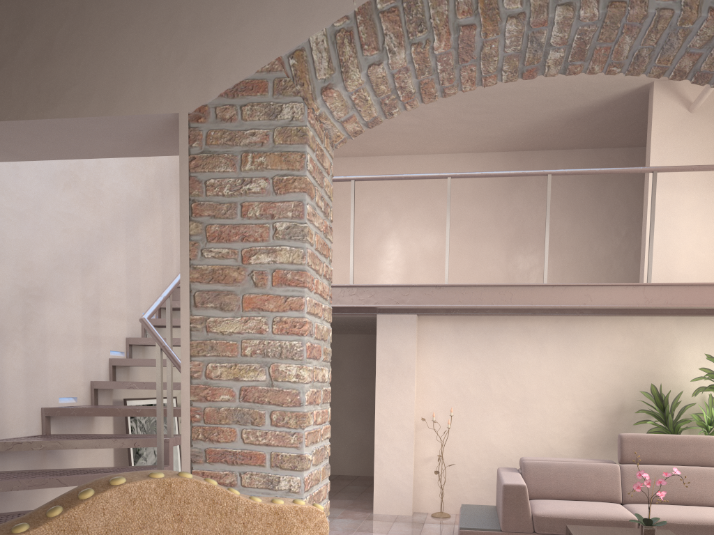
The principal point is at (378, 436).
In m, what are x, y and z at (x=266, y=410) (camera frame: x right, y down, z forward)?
(-0.39, -0.09, 2.19)

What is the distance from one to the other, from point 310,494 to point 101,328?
3.45 meters

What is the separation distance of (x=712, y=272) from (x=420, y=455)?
334 cm

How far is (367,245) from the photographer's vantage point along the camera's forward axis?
8.26 m

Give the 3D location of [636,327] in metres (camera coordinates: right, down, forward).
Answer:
(2.51, -1.05, 6.13)

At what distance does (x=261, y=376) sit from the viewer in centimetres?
217

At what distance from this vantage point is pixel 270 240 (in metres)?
2.14

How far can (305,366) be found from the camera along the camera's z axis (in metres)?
2.15

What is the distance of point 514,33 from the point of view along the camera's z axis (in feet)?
6.63

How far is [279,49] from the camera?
207cm

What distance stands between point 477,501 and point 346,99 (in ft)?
15.9

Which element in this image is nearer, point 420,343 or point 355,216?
point 420,343

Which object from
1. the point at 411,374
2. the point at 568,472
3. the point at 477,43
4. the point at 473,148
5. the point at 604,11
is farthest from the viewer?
the point at 473,148

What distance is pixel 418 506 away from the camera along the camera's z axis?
21.6 ft

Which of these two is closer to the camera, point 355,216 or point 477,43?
point 477,43

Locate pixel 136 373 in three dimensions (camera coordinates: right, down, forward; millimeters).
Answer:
(-2100, -542, 5482)

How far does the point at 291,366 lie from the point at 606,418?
482 cm

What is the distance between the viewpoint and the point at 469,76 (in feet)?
7.41

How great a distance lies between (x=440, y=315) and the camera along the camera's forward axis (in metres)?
6.36

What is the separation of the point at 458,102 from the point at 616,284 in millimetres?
2722

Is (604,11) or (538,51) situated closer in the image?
(604,11)

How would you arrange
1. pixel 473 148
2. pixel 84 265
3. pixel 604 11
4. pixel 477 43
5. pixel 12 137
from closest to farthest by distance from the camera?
pixel 604 11
pixel 477 43
pixel 12 137
pixel 84 265
pixel 473 148

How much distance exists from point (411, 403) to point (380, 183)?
3485 millimetres
